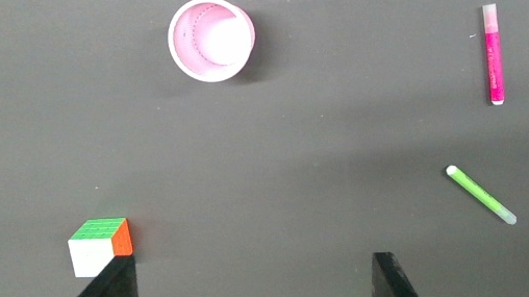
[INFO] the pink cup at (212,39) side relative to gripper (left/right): left
